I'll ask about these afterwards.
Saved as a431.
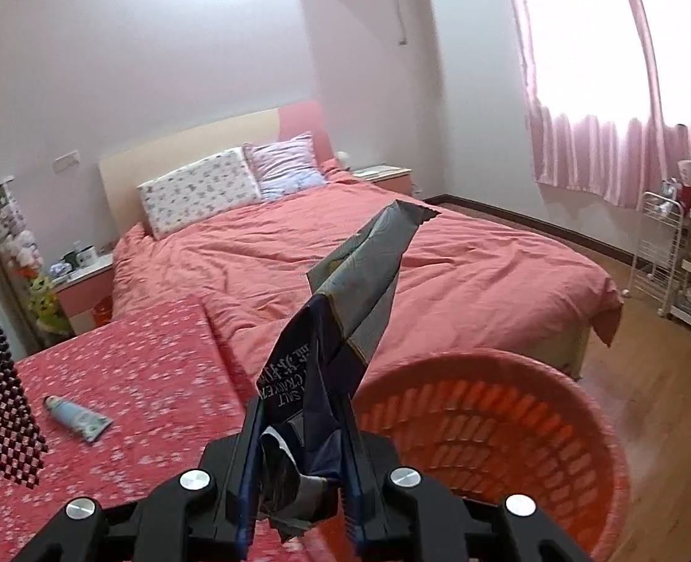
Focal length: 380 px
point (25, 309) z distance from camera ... 1.8 meters
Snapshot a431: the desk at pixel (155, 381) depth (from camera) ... 0.4 meters
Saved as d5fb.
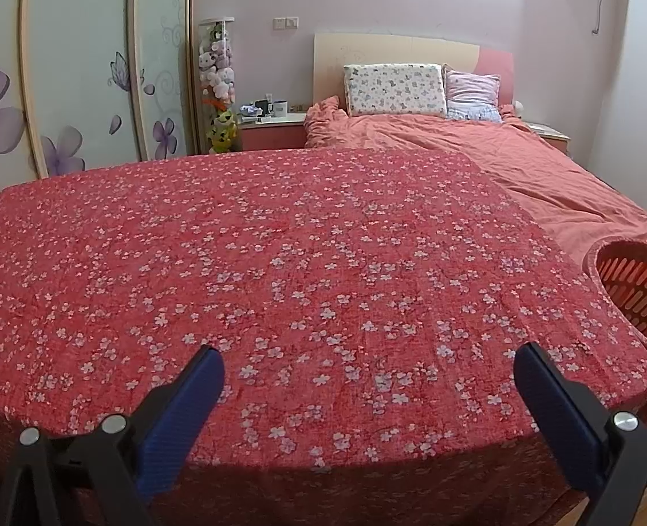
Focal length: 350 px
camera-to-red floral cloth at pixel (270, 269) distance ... 0.3 meters
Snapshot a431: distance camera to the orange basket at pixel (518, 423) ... 0.3 meters
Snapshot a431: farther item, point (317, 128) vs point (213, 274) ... Point (317, 128)
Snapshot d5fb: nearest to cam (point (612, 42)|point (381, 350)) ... Point (381, 350)
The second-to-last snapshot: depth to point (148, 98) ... 1.9 meters
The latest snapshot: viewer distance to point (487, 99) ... 2.1 meters
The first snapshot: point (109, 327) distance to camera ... 0.5 meters
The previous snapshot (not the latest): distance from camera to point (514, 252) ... 1.1 meters
